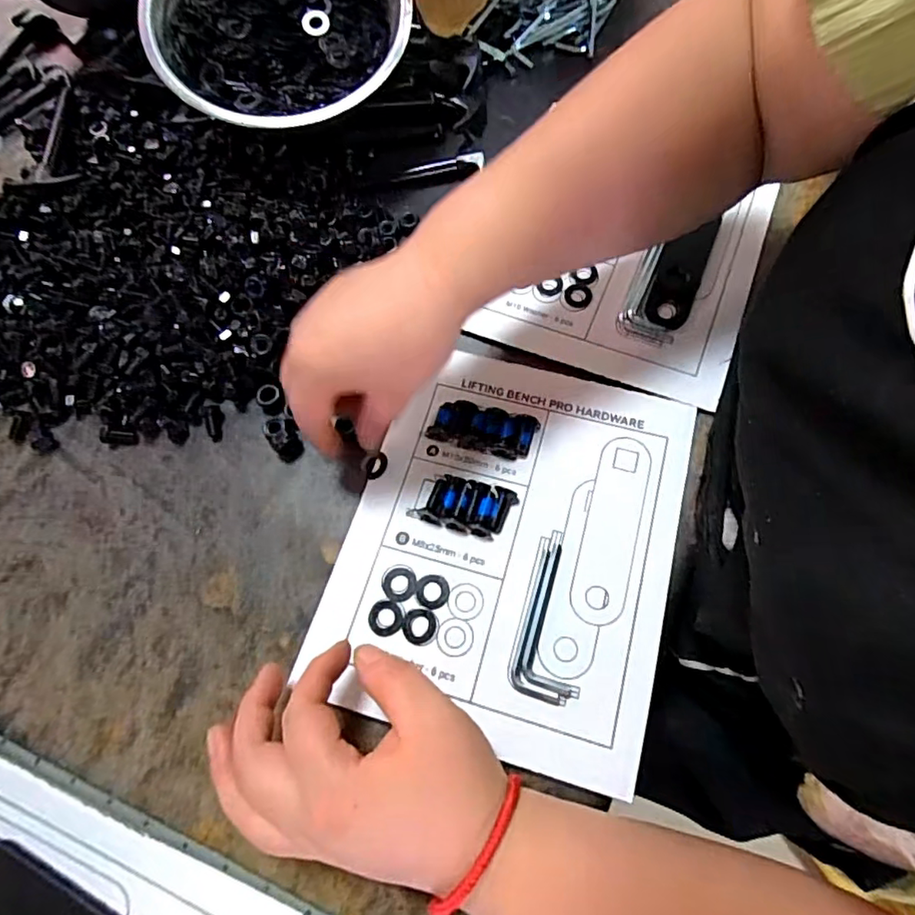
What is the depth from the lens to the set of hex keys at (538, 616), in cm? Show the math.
Edge pixels: (544, 541), (562, 705)
Real size across the line of sight ≈ 9.4 cm
Apparent size = √((562 − 544)² + (705 − 541)²) = 165 px
Focal length ≈ 570 px
Distance from the camera = focal length × real size ÷ apparent size = 570 × 9.4 ÷ 165 = 32.5 cm
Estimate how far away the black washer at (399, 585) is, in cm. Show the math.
Edge pixels: (399, 566), (399, 602)
Real size across the line of sight ≈ 2.1 cm
Apparent size = 602 − 566 = 36 px
Distance from the camera = focal length × real size ÷ apparent size = 570 × 2.1 ÷ 36 = 33.2 cm
